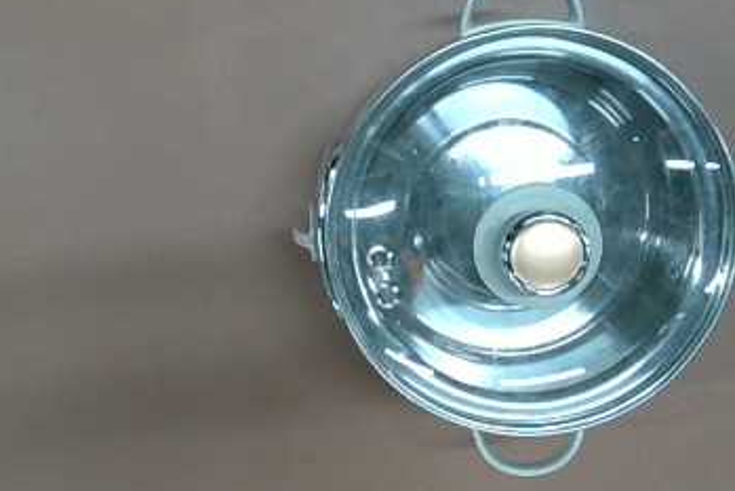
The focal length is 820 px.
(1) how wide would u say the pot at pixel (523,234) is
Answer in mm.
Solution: 245 mm
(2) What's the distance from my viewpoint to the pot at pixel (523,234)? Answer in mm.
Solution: 427 mm
